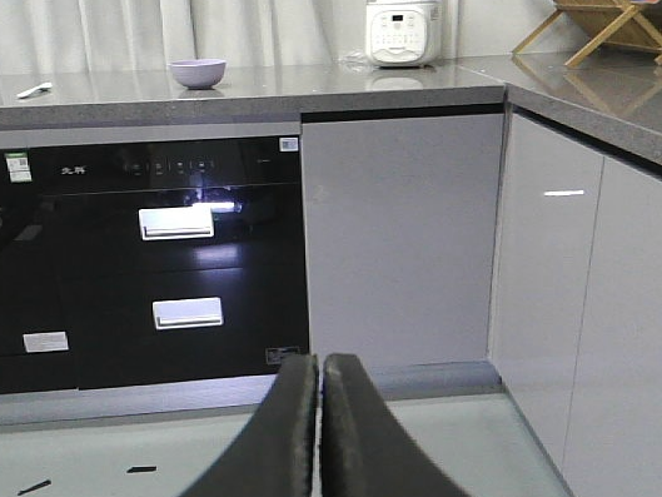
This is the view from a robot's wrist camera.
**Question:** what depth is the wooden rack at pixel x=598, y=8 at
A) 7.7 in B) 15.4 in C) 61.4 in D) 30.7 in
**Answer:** C

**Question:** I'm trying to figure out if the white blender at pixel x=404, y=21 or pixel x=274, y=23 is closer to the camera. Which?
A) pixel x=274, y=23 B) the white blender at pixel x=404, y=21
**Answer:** B

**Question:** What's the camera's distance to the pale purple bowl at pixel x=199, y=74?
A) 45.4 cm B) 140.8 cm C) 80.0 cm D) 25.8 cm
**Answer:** B

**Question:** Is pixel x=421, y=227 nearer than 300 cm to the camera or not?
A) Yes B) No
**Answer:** A

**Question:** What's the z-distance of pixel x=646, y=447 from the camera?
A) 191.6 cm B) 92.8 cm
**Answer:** B

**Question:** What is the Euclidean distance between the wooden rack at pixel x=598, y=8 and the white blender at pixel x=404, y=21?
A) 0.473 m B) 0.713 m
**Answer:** A

